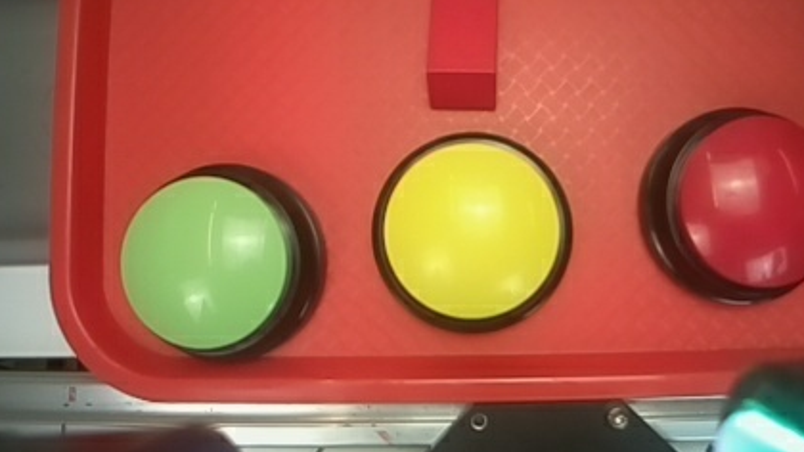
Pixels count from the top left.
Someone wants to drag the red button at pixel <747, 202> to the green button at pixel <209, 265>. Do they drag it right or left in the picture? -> left
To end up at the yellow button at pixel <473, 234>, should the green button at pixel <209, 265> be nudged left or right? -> right
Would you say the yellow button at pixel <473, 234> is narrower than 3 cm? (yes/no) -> No
